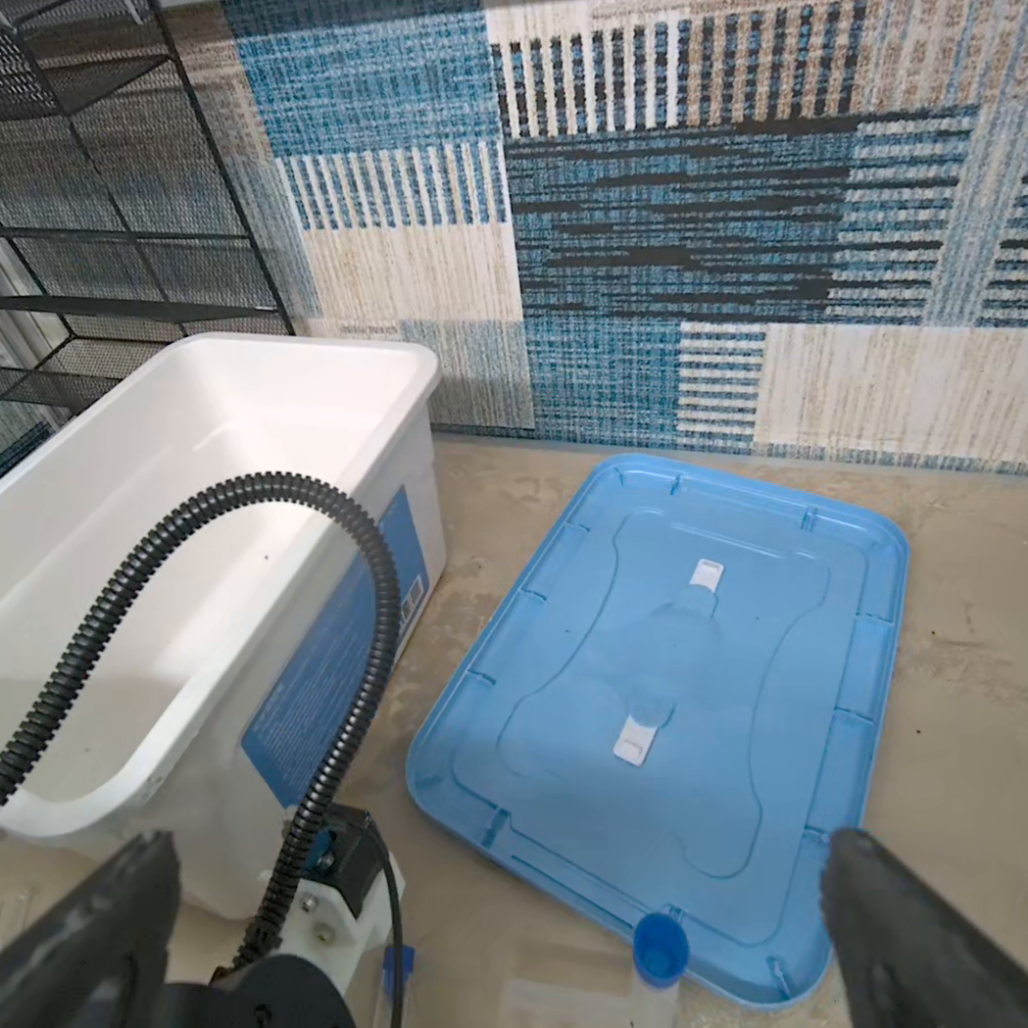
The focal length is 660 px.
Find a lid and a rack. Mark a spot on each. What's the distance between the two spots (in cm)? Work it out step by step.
Lid: at (646, 743), depth ≈ 40.6 cm
Rack: at (72, 45), depth ≈ 52.6 cm
Difference across the image ≈ 64.2 cm
Depth difference = 52.6 − 40.6 = 12.0 cm
Distance = √(difference across the image² + depth difference²) = √(64.2² + 12.0²) = 65.3 cm
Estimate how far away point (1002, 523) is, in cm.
49.5
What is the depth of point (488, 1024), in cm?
32.4
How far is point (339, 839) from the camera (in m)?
0.256
